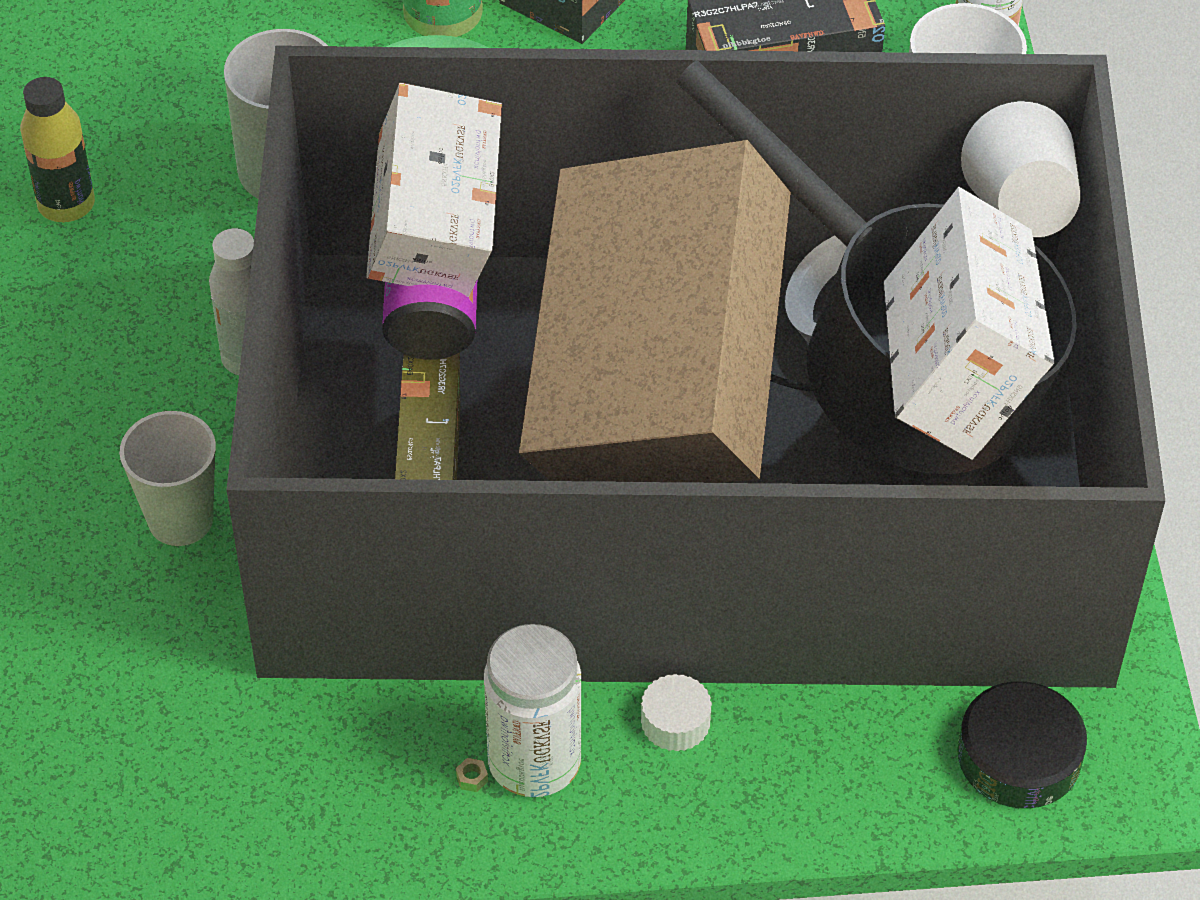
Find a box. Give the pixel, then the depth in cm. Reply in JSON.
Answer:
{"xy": [966, 324], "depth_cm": 185.4}

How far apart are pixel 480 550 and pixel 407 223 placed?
24.4 centimetres

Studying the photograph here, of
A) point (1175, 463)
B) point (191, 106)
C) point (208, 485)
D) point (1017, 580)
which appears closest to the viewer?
point (1017, 580)

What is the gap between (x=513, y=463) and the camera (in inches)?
84.89

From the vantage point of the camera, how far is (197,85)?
7.855ft

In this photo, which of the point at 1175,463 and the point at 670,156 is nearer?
the point at 670,156

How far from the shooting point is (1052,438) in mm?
2173

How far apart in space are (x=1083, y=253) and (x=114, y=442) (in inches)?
28.65

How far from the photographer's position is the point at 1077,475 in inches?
84.73

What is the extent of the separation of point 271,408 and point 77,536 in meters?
0.199

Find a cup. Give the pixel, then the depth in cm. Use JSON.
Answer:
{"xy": [172, 474], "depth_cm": 212.2}

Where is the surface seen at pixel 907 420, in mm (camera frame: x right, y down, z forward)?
(198, -19, 1888)

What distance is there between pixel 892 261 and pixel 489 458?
0.329 metres

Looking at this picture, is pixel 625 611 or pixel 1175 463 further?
pixel 1175 463

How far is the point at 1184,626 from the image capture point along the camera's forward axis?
9.518 ft

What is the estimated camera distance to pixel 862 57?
6.918 ft

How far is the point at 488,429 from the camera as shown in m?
2.175

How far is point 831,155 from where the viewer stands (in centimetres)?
218.4

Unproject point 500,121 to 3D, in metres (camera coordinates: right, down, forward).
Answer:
(-0.073, -0.242, 2.158)
